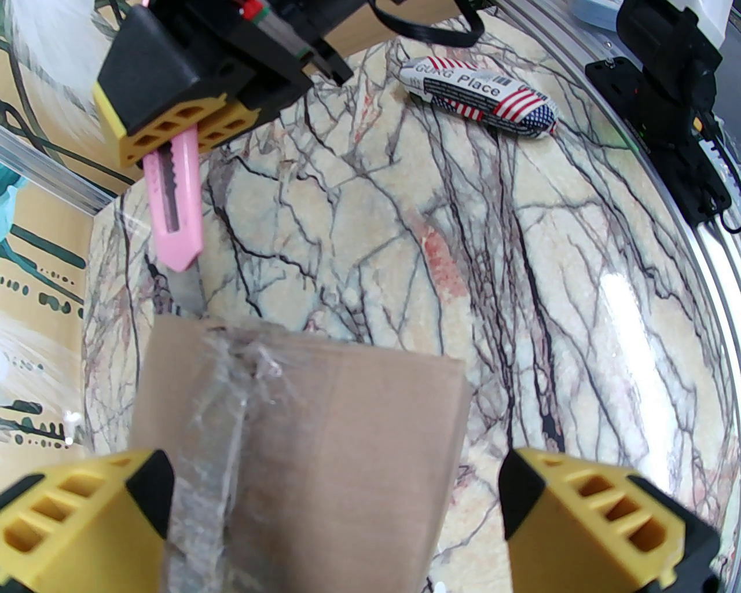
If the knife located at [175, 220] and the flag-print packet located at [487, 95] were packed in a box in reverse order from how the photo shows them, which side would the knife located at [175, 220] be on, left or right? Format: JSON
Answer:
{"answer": "right"}
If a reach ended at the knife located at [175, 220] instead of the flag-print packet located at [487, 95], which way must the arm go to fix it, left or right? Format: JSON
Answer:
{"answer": "right"}
